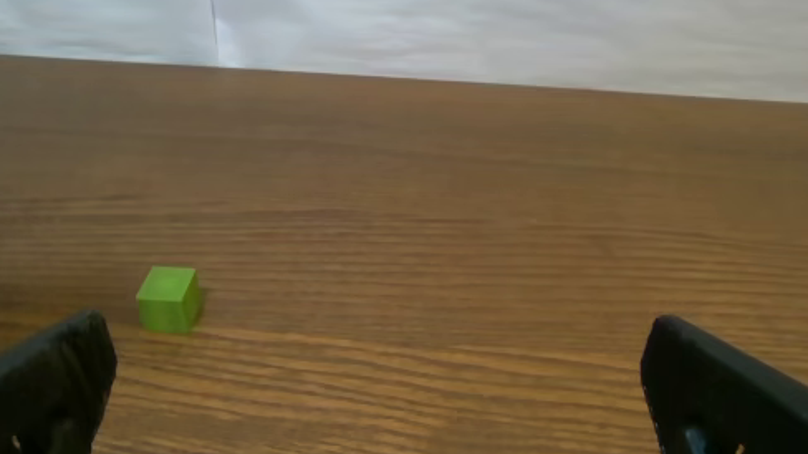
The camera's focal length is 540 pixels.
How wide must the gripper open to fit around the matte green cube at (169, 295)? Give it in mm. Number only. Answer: 37
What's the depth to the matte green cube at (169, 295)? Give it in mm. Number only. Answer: 303
